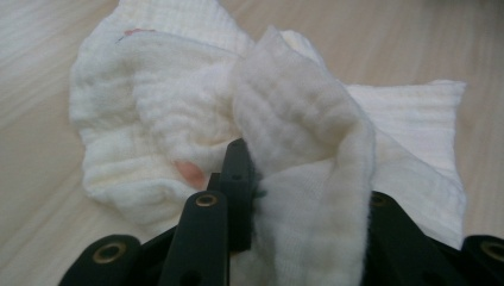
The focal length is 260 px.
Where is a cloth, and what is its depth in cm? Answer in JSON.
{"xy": [182, 87], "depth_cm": 10.3}
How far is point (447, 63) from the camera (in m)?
0.180
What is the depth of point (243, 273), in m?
0.075
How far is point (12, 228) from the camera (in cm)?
9.1
